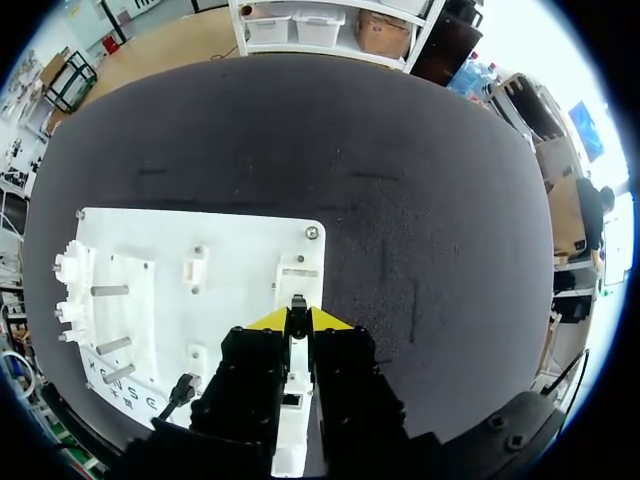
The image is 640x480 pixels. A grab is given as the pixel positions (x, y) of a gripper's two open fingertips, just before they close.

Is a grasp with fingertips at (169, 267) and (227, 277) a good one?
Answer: Yes

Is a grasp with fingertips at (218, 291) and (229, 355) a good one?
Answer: No

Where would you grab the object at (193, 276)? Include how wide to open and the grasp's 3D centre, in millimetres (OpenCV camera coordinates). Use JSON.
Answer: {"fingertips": [[178, 269], [215, 273]], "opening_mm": 34, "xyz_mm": [-84, 28, 141]}

